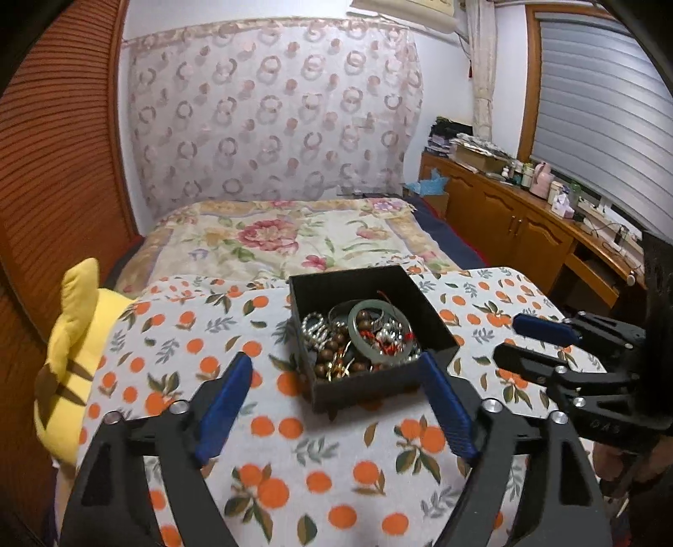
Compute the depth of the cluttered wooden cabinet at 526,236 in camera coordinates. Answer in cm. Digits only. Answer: 116.3
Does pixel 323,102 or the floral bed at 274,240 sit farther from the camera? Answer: pixel 323,102
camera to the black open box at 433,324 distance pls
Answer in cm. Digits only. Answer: 23.4
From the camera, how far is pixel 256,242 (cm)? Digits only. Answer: 98.8
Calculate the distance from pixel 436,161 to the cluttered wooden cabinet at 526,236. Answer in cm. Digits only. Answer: 105.2
